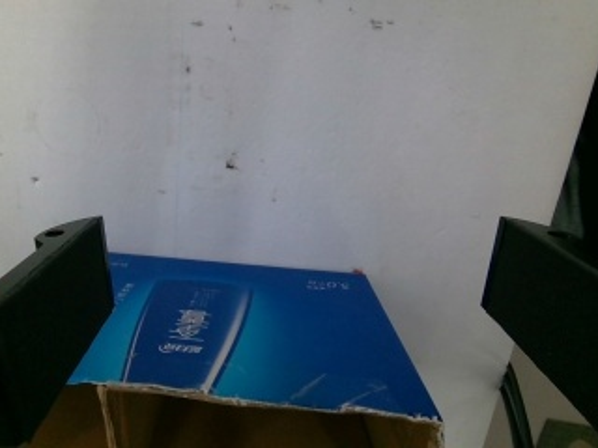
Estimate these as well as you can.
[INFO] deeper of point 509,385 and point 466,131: point 509,385
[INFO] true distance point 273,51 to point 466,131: 155 millimeters
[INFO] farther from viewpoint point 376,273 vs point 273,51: point 376,273
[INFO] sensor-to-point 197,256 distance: 329 millimeters
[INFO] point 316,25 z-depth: 286 millimeters
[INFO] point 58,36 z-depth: 275 millimeters
